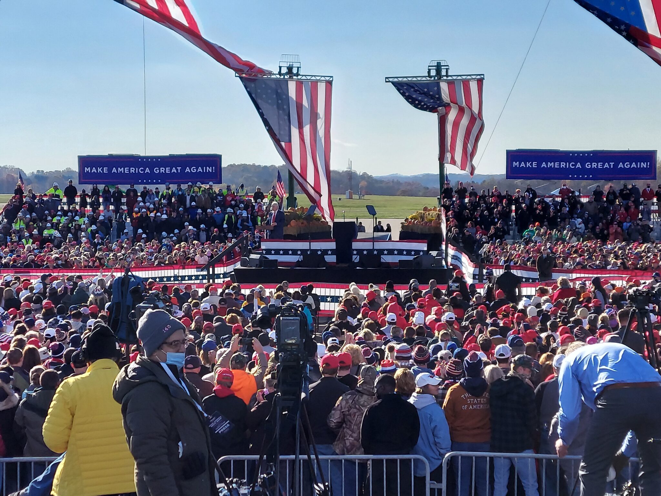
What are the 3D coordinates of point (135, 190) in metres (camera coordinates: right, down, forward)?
(-9.30, -2.74, 38.31)

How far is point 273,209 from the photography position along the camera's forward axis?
2777cm

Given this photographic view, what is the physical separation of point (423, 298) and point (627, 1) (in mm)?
6087

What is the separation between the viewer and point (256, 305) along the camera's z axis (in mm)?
14781

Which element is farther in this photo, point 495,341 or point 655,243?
point 655,243

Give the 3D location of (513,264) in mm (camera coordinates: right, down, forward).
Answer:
(5251, 478, 23172)

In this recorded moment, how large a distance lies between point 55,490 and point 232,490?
3.40 feet

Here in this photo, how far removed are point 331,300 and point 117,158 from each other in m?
32.3

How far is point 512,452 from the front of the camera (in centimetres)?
673

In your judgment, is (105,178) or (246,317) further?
(105,178)

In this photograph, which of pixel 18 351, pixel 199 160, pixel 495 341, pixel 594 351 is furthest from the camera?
pixel 199 160

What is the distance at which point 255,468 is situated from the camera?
18.6 feet

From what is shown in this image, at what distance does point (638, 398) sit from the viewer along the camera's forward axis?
201 inches

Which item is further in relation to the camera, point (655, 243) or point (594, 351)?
point (655, 243)

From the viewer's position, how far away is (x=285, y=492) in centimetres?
678

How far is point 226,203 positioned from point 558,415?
1224 inches

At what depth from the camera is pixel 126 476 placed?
15.4 feet

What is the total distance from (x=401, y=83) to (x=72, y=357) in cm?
3261

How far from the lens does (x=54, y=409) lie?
15.4 ft

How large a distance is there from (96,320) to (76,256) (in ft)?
47.4

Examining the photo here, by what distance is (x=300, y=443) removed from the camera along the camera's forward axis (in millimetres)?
6840

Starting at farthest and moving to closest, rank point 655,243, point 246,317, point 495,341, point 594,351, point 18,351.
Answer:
point 655,243 > point 246,317 > point 495,341 > point 18,351 > point 594,351

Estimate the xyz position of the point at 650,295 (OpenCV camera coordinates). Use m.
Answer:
(2.55, 0.38, 6.41)
